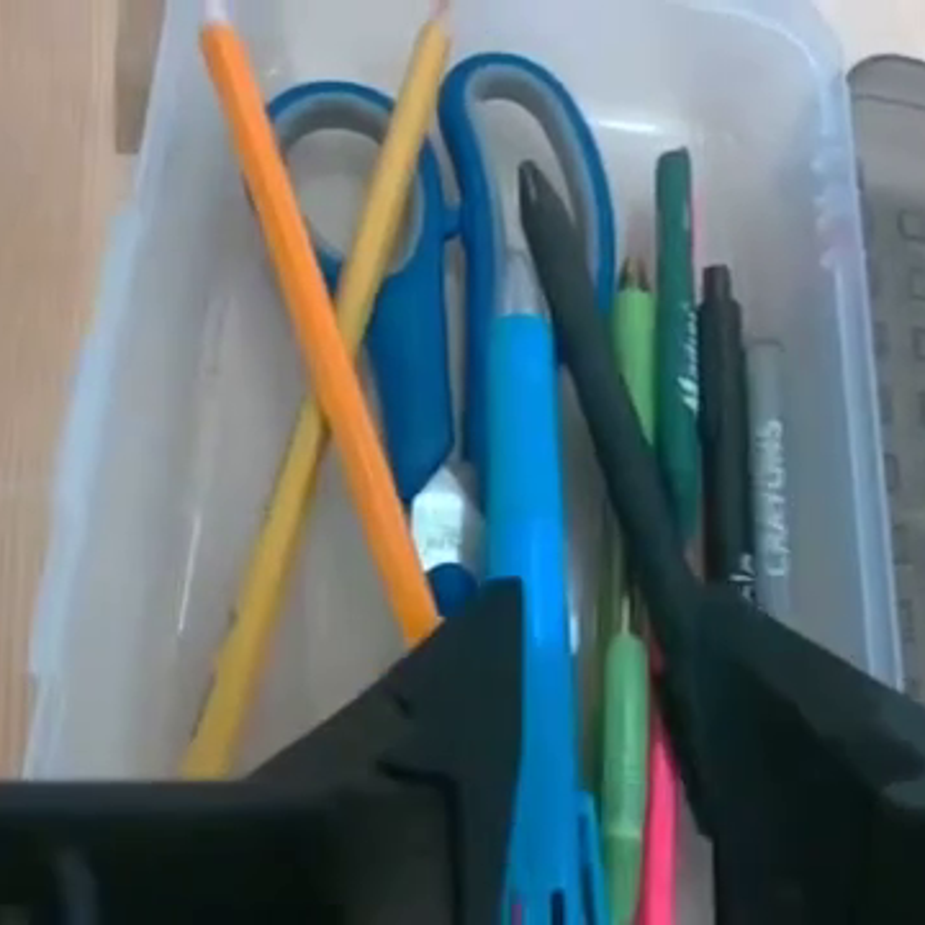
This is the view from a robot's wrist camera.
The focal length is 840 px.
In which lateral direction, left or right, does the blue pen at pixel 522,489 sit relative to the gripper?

left

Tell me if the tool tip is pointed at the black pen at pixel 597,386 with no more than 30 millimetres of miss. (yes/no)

yes

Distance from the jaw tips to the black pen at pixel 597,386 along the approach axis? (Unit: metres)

0.055 metres

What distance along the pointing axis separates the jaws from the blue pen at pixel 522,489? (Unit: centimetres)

3.9 centimetres

